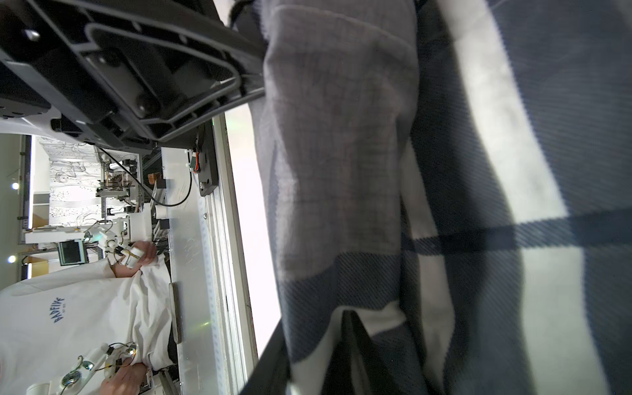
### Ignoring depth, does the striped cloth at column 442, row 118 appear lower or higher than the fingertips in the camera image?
higher

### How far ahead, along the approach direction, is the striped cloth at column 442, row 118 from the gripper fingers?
0.032 meters

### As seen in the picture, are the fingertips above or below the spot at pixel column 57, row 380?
above

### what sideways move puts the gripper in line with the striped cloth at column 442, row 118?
right 0.051 meters

